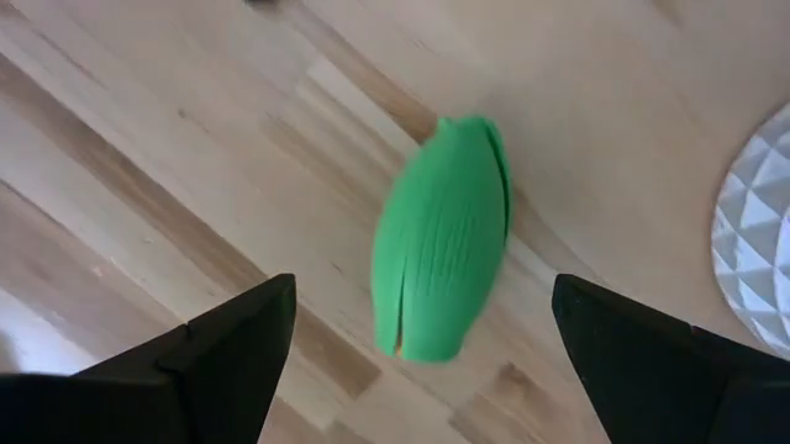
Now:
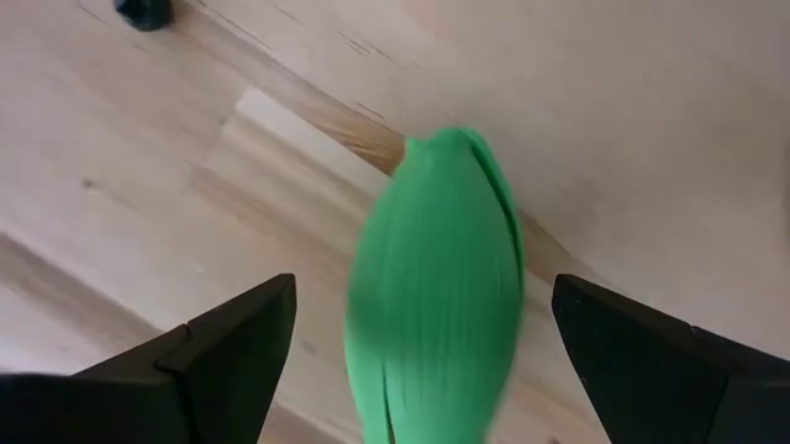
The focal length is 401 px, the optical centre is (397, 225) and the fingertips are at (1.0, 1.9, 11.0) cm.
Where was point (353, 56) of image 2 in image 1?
[403, 43]
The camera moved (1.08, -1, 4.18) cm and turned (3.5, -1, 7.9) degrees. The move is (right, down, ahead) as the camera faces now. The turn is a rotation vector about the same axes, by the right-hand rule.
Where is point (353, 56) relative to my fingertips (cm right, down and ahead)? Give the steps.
Same point in image 1: (403, 43)
Lens distortion: small
With the camera's turn undone = (403, 43) rotated by (-3.5, 1, -7.9) degrees = (387, 72)
Shift in x = 387 - 353 = 34 px
Pixels from centre = 387 - 397 = -10 px
Depth = (focal length × move right - pixels from centre × move ahead) / shift = (401 × 1.08 - (-10) × 4.18) / 34 = (433.08 - (-41.8)) / 34 = 474.88 / 34 = 14.0 cm
Right of the camera = (x - centre x) × depth / focal length = (353 - 397) × 14.0 / 401 = -1.5 cm
Down from the camera = (y - centre y) × depth / focal length = (56 - 225) × 14.0 / 401 = -5.9 cm
From the fingertips = (right, down, depth) - fingertips = (-1.5, -5.9, 14.0) - (1.0, 1.9, 11.0) = (-2.5, -7.8, 3.0) cm
Between the fingers? no
